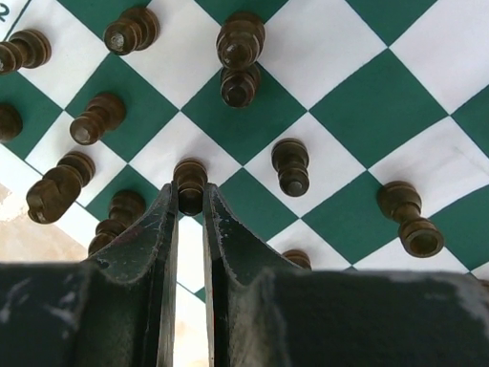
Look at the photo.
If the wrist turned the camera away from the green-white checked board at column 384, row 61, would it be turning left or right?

left

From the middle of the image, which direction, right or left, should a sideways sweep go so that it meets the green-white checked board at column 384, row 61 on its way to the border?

right

